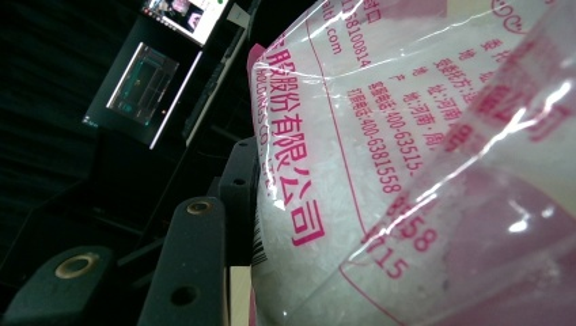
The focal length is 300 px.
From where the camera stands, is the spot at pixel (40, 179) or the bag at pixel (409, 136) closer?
bag at pixel (409, 136)

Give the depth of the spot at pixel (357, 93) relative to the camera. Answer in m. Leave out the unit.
0.094

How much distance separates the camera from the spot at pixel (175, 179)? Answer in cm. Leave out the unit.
107.1

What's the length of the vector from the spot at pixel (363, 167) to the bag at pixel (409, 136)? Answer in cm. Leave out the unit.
1.6

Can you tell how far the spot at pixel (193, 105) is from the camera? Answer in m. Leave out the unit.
1.486

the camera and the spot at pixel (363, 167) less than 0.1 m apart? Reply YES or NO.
YES

